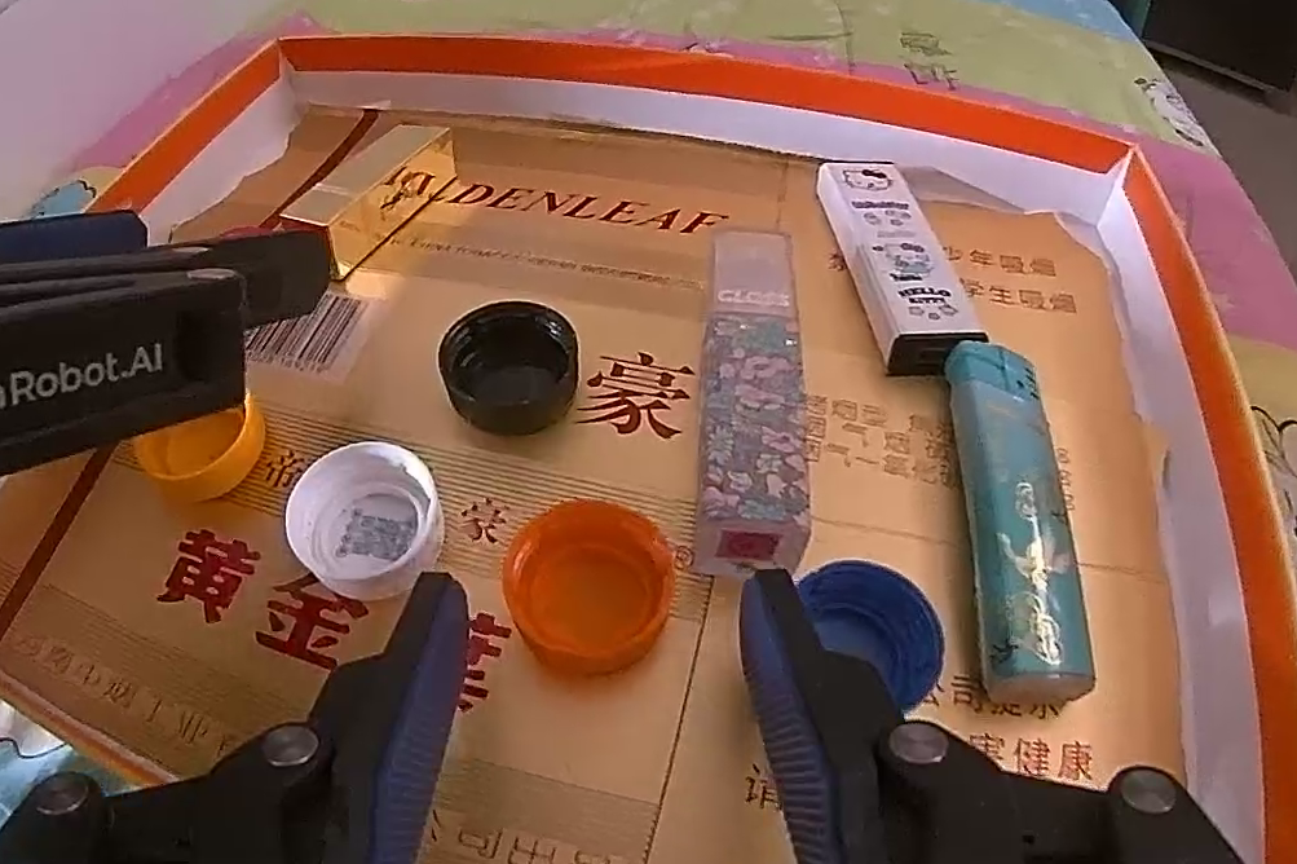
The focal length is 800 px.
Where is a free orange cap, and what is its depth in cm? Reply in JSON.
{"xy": [586, 571], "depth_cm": 14.5}
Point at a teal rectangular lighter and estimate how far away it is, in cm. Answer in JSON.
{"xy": [1031, 629], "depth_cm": 12.6}
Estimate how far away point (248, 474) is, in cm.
16.2
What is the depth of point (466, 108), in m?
0.259
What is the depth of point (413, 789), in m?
0.084
